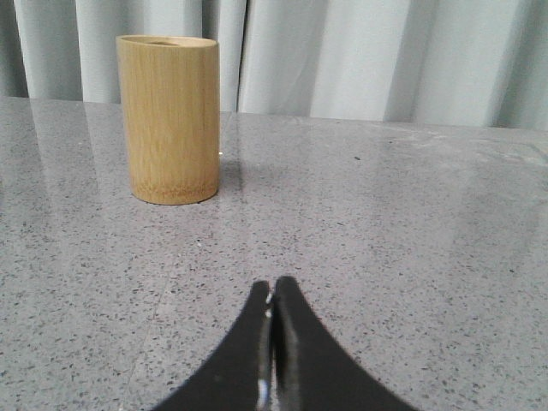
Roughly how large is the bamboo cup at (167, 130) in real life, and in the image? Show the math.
Actual size ≈ 14.7 cm
Opposite edges: (167, 37), (167, 204)
Size in pixels = 204 - 37 = 167 px
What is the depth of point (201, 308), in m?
0.24
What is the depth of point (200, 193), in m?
0.36
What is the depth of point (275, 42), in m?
0.63
